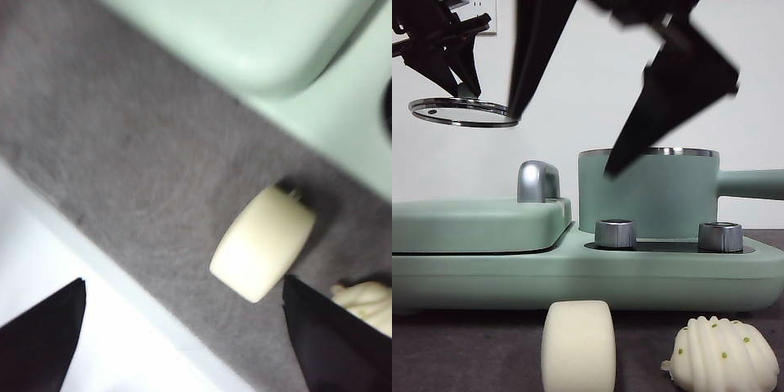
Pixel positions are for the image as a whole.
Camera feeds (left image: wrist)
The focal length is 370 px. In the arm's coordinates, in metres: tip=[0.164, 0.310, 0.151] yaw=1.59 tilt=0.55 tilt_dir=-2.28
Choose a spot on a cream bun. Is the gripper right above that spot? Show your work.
Cream bun: at (261, 242)
Going straight down, the gripper lands at: (250, 252)
Gap right in the image ≈ 0.006 m
Gap up in the image ≈ 0.006 m
Image right, in the arm's axes = (cos(yaw), sin(yaw)) = (cos(1.59), sin(1.59)) = (-0.019, 1.000)
Image up, in the arm's axes = (-sin(yaw), cos(yaw)) = (-1.000, -0.019)
Move = gap right × image right + gap up × image up = 0.006 × (-0.019, 1.000) + 0.006 × (-1.000, -0.019) = (-0.006, 0.006) m
Goal = tip + move = (0.164, 0.310) + (-0.006, 0.006) = (0.158, 0.316) m
Distance to move = √((-0.006)² + 0.006²) = 0.008 m
Lined up (within 0.02 m)? 0.008 < 0.02, so yes
